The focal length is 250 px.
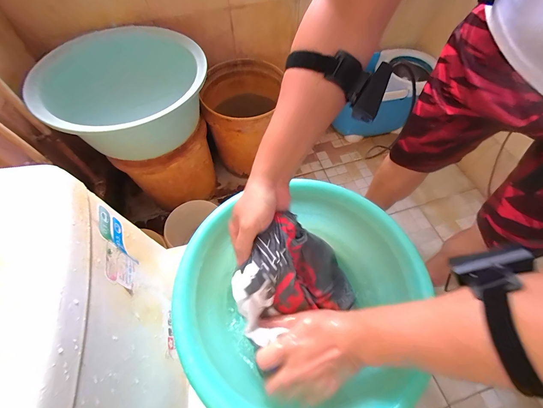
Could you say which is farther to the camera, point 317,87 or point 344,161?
point 344,161

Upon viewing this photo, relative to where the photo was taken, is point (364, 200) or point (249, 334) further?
point (364, 200)

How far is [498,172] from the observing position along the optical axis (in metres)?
0.628

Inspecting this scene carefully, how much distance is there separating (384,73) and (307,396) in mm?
408

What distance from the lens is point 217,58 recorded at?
0.925 meters

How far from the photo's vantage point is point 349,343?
0.304m

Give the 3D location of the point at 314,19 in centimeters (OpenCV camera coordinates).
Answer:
(5.2, -22.3, 30.3)

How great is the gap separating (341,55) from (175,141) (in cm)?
55.8

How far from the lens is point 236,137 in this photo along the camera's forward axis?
2.986 feet

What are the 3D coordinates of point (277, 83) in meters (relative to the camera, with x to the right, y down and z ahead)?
(0.024, -0.509, 1.063)

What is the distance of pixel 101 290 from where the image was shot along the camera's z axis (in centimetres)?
27.8

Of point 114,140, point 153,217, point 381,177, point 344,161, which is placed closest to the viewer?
point 114,140

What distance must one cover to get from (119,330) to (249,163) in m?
0.817

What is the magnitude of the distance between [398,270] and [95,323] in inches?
15.89

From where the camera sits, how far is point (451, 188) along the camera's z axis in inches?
42.03

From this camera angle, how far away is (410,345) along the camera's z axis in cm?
26.4

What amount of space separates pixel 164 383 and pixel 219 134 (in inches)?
29.52

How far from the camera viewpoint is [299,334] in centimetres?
31.6

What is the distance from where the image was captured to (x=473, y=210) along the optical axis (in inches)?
41.38

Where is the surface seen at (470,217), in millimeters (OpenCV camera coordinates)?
(835, 55, 1053)

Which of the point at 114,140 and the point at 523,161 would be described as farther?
the point at 114,140

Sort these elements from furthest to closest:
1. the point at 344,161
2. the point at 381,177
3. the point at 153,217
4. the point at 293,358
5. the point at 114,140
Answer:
the point at 344,161, the point at 153,217, the point at 381,177, the point at 114,140, the point at 293,358

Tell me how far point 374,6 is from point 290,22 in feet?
2.661
